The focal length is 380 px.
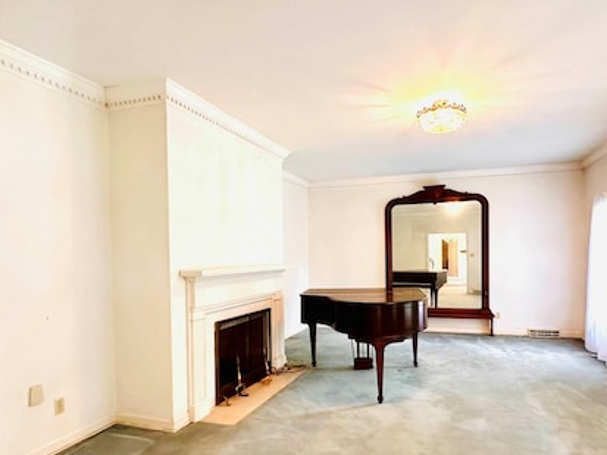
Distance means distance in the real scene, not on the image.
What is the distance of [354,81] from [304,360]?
3.14 m

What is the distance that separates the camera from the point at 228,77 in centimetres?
281

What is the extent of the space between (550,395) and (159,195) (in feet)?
11.9

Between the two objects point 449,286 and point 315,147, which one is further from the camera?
point 449,286

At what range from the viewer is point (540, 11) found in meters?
1.90

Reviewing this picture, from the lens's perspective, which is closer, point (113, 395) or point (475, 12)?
point (475, 12)

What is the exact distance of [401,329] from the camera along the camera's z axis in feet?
10.5

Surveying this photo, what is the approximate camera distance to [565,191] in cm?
517

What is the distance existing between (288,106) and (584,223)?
4.60m

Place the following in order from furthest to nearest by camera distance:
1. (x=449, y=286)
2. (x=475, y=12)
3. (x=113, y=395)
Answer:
1. (x=449, y=286)
2. (x=113, y=395)
3. (x=475, y=12)

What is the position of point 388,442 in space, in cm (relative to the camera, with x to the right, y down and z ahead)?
(59, 147, 238)

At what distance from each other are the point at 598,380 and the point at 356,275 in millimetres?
3759

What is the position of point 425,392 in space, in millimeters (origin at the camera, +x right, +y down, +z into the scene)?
(1132, 1523, 3208)

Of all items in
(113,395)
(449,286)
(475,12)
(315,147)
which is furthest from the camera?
(449,286)

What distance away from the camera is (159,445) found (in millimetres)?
2571

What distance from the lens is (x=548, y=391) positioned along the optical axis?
3054 mm

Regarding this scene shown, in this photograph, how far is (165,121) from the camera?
116 inches

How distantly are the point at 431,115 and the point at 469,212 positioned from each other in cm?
321

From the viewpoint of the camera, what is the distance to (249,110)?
3428mm

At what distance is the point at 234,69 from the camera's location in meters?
2.70

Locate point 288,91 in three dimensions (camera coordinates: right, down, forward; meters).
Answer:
(-0.08, -1.01, 3.01)

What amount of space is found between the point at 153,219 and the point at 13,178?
0.79 m
